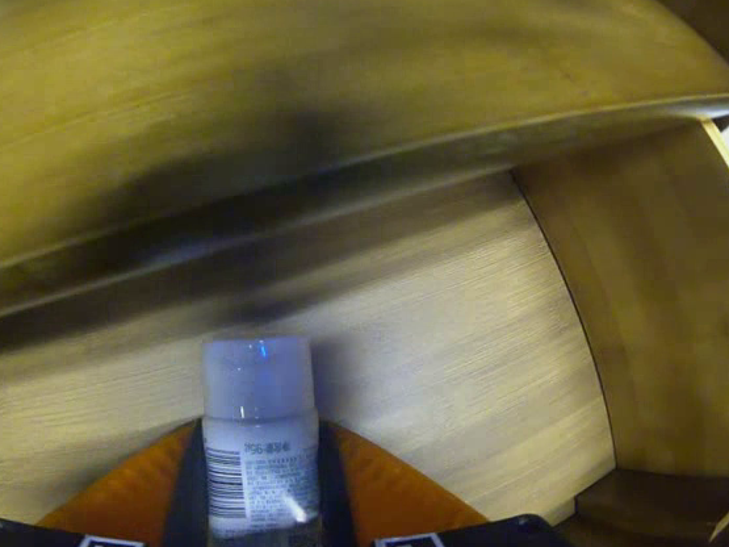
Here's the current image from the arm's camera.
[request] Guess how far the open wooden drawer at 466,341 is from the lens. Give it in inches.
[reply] 6.7
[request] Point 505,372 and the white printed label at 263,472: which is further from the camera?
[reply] point 505,372
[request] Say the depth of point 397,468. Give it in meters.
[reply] 0.110
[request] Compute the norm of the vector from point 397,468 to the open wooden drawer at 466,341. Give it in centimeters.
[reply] 7.5
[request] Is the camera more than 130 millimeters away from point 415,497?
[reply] No.
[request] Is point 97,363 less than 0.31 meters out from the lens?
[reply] Yes.
